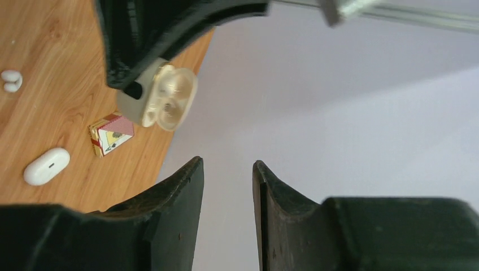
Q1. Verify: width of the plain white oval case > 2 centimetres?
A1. yep

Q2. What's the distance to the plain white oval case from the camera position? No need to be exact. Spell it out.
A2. thirty-seven centimetres

